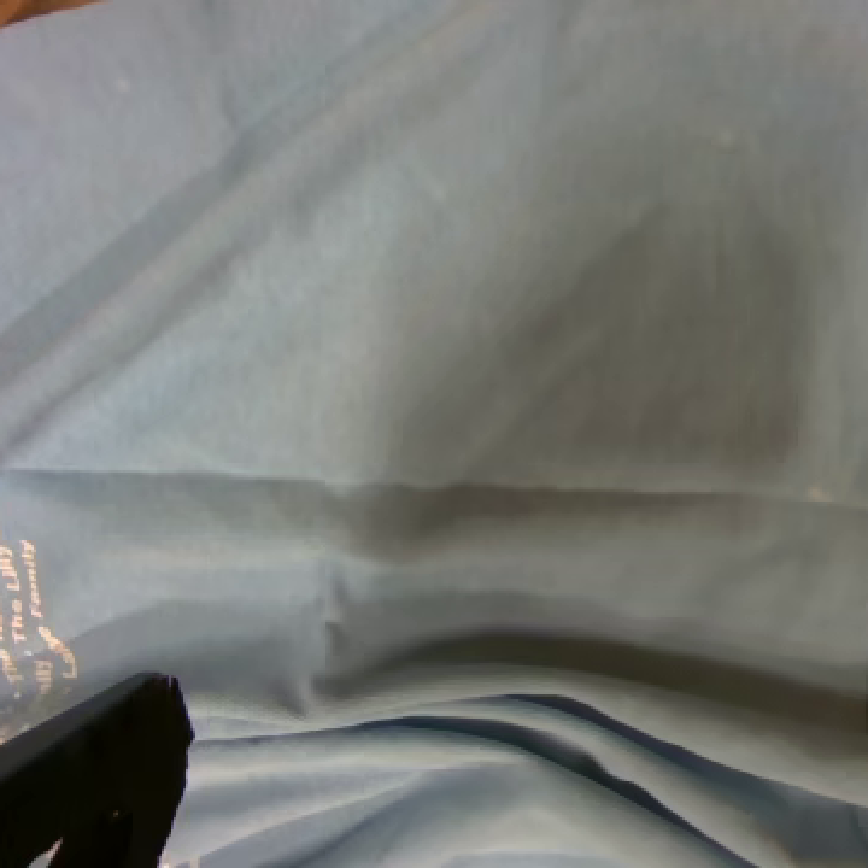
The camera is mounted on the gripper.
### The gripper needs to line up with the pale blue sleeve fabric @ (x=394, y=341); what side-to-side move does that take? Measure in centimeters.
Roughly 3.9 cm to the left for the pale blue sleeve fabric @ (x=394, y=341).

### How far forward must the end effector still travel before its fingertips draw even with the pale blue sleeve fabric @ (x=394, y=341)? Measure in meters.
About 0.114 m along the axis.

